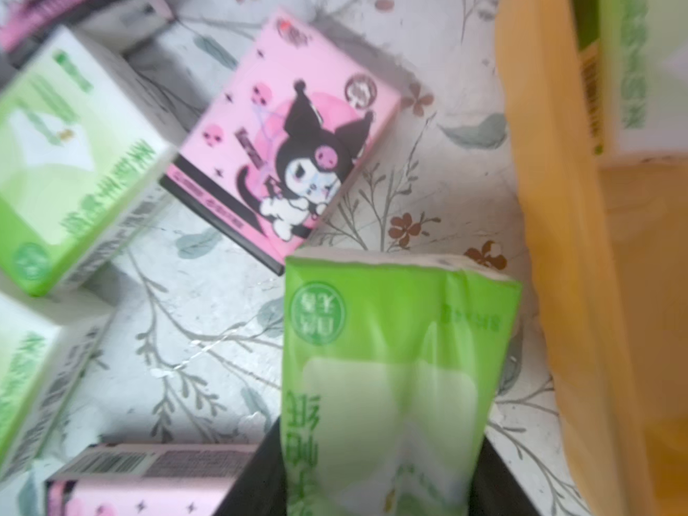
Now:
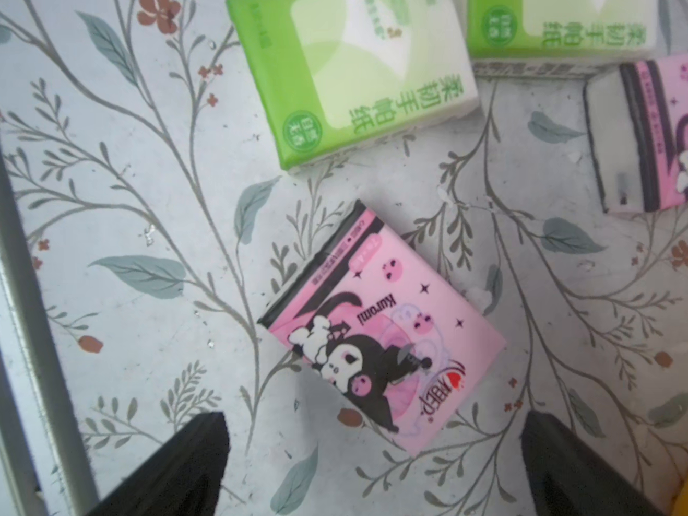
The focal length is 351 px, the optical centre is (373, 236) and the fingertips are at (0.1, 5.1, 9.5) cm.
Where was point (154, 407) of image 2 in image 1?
out of view
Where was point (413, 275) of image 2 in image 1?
[125, 505]
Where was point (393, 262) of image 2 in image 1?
[102, 510]
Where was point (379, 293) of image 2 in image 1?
out of view
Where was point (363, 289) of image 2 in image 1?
out of view
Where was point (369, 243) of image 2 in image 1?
[68, 513]
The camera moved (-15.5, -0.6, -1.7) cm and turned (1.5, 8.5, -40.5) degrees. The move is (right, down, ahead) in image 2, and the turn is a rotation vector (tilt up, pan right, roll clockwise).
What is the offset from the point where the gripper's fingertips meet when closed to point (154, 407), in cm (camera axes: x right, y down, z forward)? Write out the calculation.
In image 1: out of view, so can't triangulate
Estimated depth ≈ 13.8 cm
Right of the camera ≈ -8.6 cm
Down from the camera ≈ 6.3 cm
From the fingertips = (right, down, depth) - fingertips = (-8.6, 6.3, 13.8) - (0.1, 5.1, 9.5) = (-8.7, 1.2, 4.3) cm
Between the fingers? no
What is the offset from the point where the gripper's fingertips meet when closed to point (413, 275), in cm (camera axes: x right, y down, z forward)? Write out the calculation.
In image 1: (125, 505)
Lens distortion: small
Without the rotation = (125, 505) rotated by (-1.5, -8.5, 40.5) degrees = (-114, 277)
Shift in x = -114 - 413 = -527 px
Pixels from centre = -114 - 373 = -487 px
Depth = (focal length * move right - pixels from centre * move ahead) / shift = (351 * (-15.5) - (-487) * (-1.7)) / (-527) = (-5440.5 - 827.9) / (-527) = -6268.4 / (-527) = 11.9 cm
Right of the camera = (x - centre x) * depth / focal length = (413 - 373) * 11.9 / 351 = 1.4 cm
Down from the camera = (y - centre y) * depth / focal length = (275 - 236) * 11.9 / 351 = 1.3 cm
From the fingertips = (right, down, depth) - fingertips = (1.4, 1.3, 11.9) - (0.1, 5.1, 9.5) = (1.3, -3.8, 2.4) cm
Between the fingers? no
